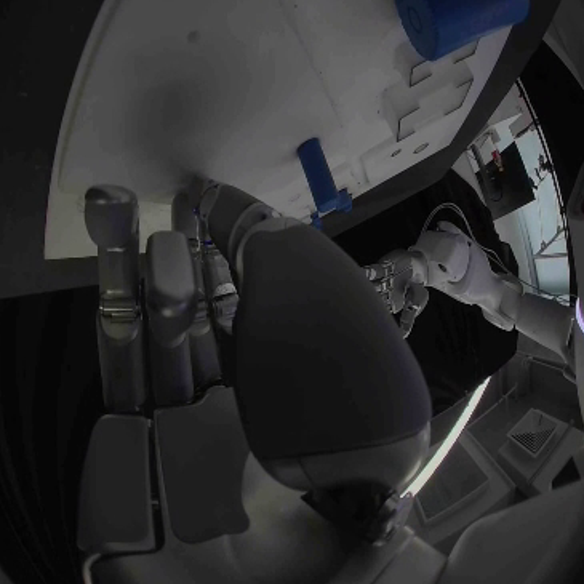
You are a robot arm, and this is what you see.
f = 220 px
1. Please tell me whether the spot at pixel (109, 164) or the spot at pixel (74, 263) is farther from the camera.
The spot at pixel (74, 263) is the more distant one.
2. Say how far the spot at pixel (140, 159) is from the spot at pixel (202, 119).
About 33 millimetres, straight-line.
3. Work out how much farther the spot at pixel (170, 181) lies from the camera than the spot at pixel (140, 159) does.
by 26 millimetres
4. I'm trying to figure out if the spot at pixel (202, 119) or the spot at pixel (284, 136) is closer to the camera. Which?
It's the spot at pixel (202, 119).
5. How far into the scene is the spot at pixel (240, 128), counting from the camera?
It's roughly 94 millimetres from the lens.
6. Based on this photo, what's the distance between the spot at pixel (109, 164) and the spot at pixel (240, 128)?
Best guess: 65 millimetres.
